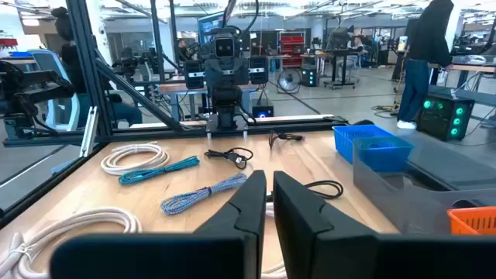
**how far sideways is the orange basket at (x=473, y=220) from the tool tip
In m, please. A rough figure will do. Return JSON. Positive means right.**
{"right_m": 0.24}

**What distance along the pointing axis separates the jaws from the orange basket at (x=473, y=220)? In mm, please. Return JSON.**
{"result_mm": 134}

